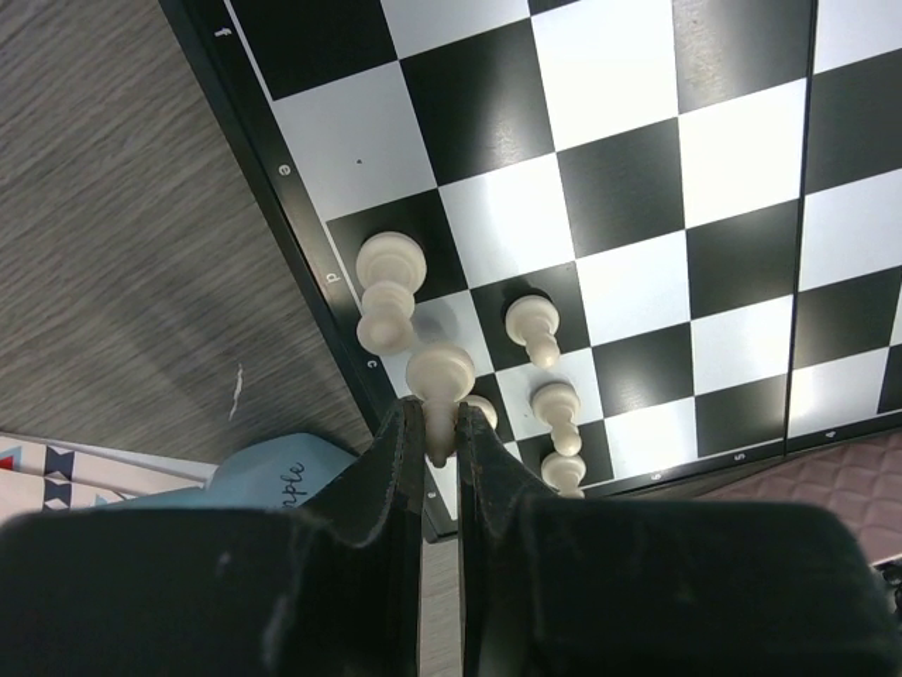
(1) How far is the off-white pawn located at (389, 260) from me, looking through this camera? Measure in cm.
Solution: 14.4 centimeters.
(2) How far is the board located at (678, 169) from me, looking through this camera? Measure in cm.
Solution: 14.5 centimeters.
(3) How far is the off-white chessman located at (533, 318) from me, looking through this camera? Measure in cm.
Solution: 15.9 centimeters.
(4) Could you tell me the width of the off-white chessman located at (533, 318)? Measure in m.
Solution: 0.014 meters.
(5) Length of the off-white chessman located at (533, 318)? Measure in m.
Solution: 0.020 meters.
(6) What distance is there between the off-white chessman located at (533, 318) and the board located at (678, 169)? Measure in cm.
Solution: 5.5 centimeters.
